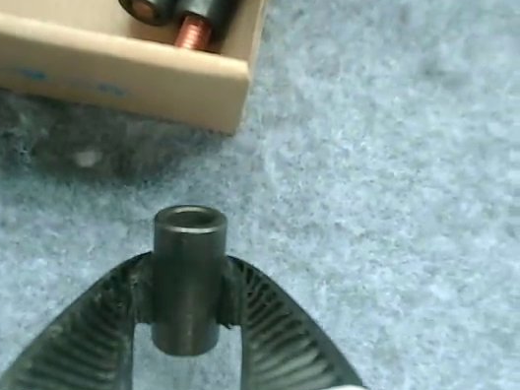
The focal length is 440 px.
the black sleeve length estimate (cm) ... 3.8
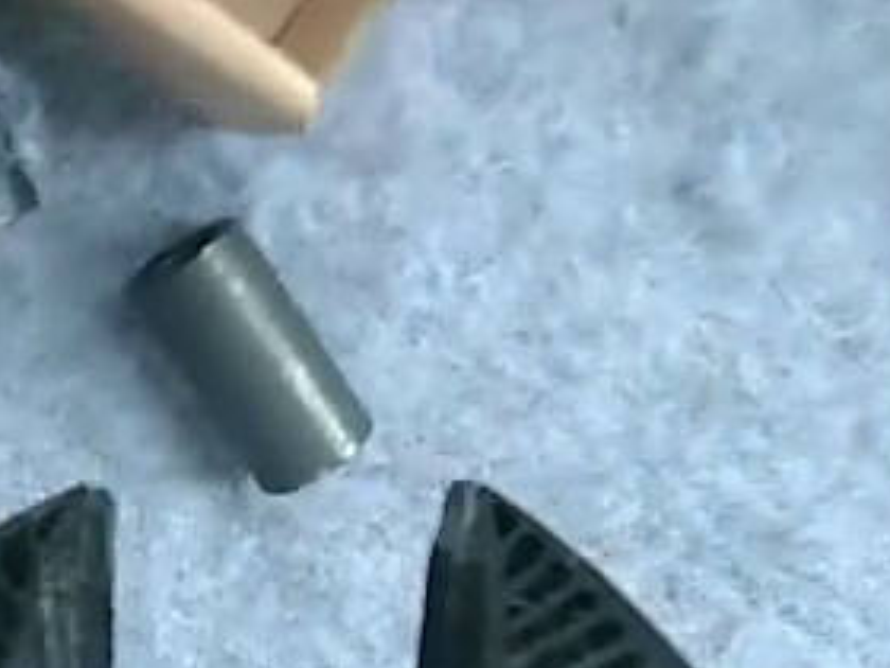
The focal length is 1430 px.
the grey sleeve length estimate (cm) ... 3.6
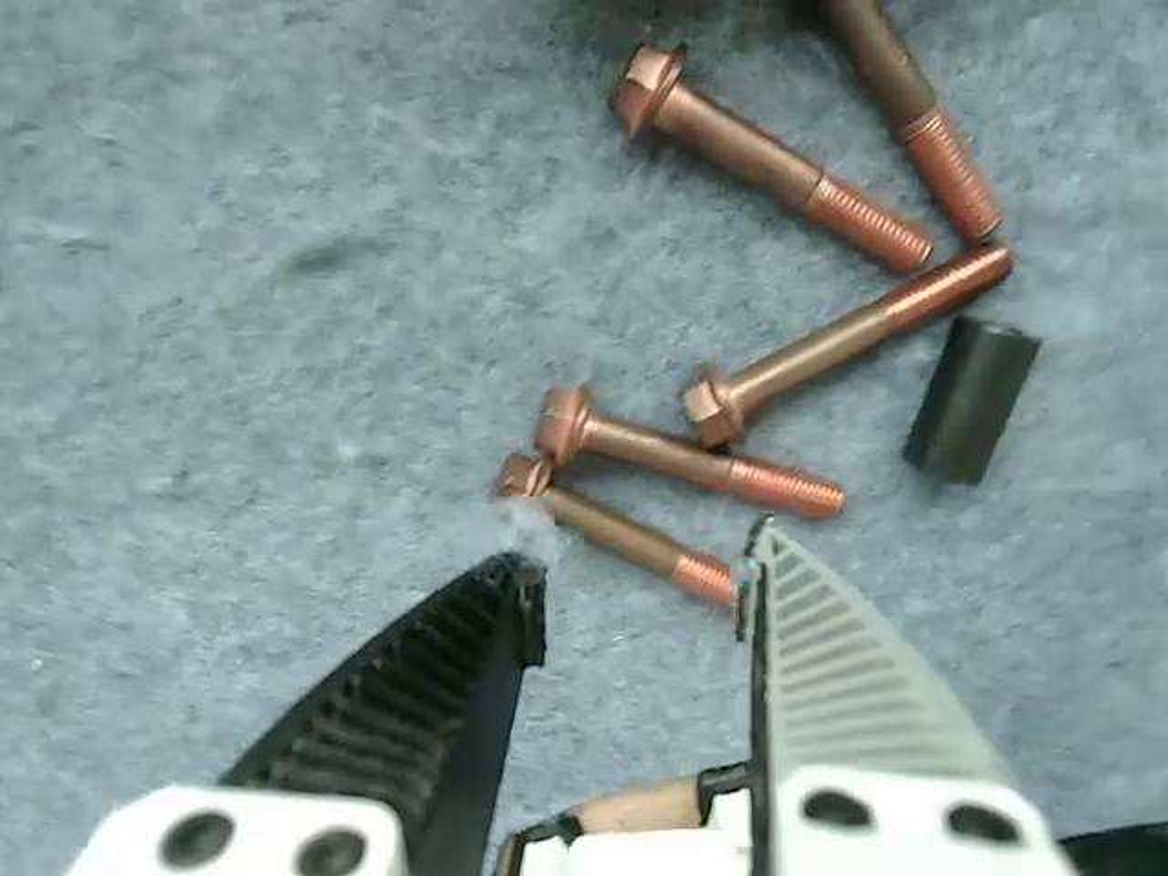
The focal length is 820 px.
the lone sleeve length estimate (cm) ... 3.5
